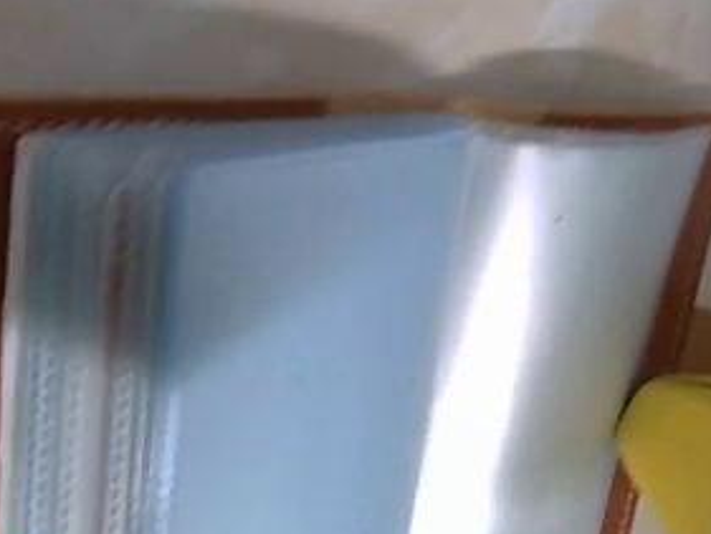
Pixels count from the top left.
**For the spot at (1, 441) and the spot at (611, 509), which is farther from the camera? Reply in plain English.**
Between the spot at (1, 441) and the spot at (611, 509), the greater distance from the camera belongs to the spot at (611, 509).

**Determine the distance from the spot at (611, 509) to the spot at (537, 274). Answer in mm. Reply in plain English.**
The 3D distance between the spot at (611, 509) and the spot at (537, 274) comes to 75 millimeters.

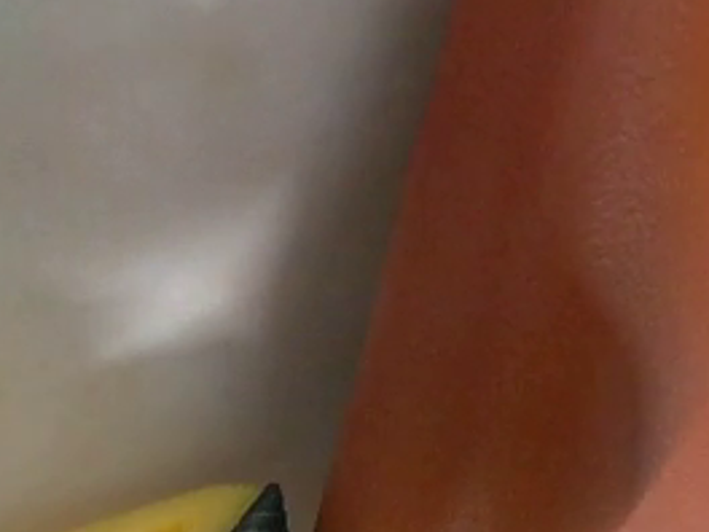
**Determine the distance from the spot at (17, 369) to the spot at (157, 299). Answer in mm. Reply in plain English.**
The 3D distance between the spot at (17, 369) and the spot at (157, 299) comes to 12 millimeters.

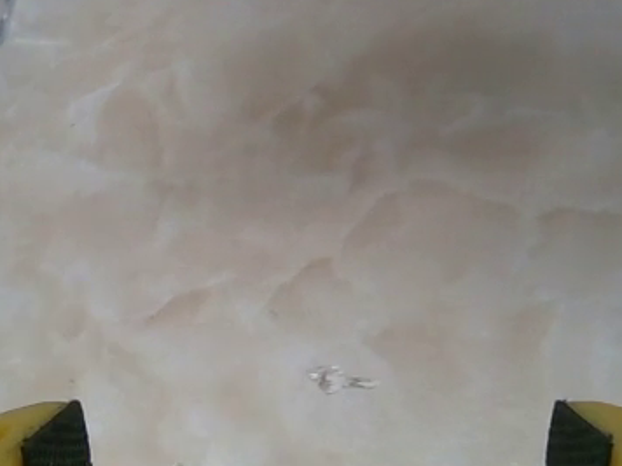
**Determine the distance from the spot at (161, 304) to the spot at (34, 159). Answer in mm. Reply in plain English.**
The 3D distance between the spot at (161, 304) and the spot at (34, 159) comes to 60 millimeters.

